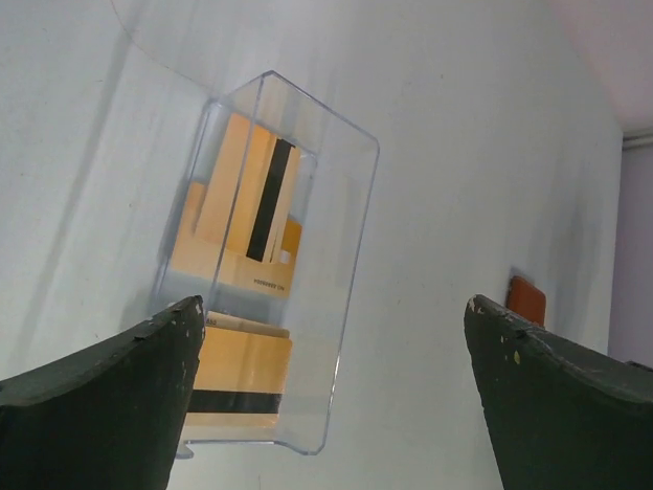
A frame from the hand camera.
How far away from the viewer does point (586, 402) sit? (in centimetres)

Around 7.5 centimetres

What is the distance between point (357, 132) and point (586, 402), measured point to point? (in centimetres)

Around 31.4 centimetres

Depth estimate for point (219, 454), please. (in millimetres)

Around 281 millimetres

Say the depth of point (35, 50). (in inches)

Around 8.6 inches

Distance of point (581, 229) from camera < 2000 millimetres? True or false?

True

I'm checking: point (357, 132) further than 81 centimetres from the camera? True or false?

False

